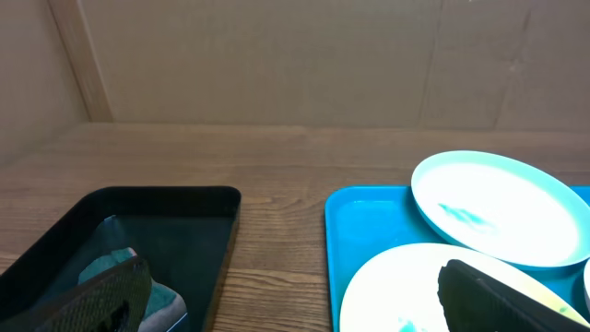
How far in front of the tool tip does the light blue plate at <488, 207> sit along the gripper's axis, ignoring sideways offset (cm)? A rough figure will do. 23 cm.
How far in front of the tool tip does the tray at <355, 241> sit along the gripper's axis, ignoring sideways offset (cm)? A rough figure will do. 19 cm.
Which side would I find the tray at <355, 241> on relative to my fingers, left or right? Right.
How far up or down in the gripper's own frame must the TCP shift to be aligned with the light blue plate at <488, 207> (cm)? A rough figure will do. 13 cm down.
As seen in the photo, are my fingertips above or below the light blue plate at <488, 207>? Below.
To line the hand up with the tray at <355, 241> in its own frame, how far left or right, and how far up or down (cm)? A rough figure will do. 7 cm right; 15 cm down.
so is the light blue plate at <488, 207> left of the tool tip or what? No.
